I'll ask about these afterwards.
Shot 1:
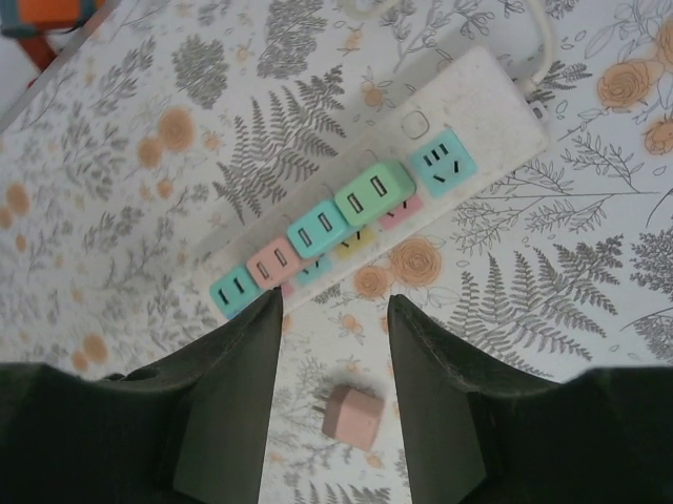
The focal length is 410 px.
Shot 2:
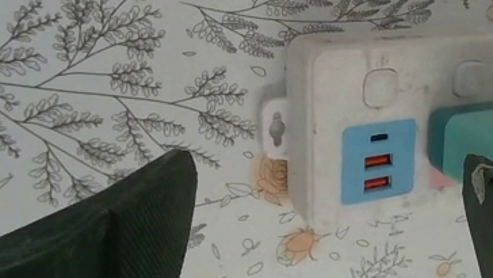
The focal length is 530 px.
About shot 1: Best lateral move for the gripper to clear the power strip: left.
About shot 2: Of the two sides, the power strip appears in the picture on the right.
